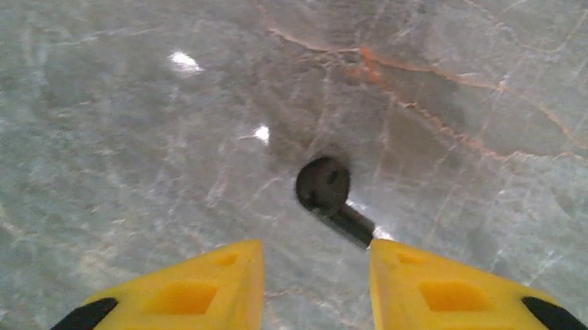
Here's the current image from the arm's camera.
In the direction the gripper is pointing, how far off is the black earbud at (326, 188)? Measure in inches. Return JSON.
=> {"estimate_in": 0.8}
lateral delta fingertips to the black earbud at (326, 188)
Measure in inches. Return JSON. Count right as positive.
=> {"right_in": 0.1}
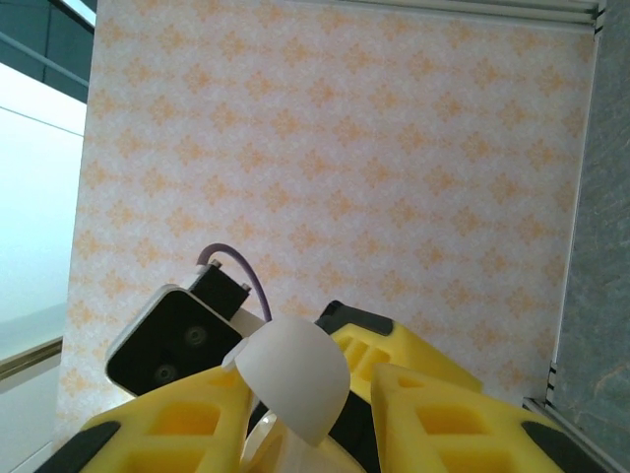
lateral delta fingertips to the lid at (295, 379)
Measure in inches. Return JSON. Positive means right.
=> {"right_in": -0.2}
